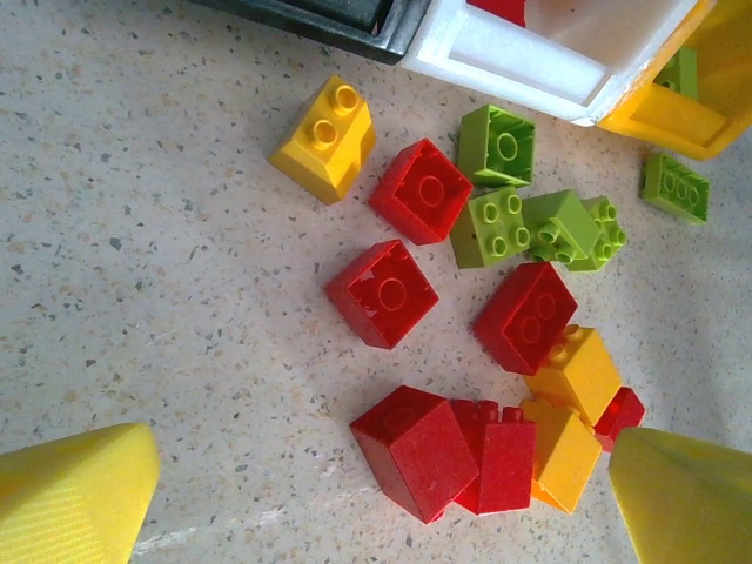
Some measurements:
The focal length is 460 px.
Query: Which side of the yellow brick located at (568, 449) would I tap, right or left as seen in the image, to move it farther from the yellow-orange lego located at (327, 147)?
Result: Left.
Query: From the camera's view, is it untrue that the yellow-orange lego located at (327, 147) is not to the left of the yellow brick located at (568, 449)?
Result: Yes.
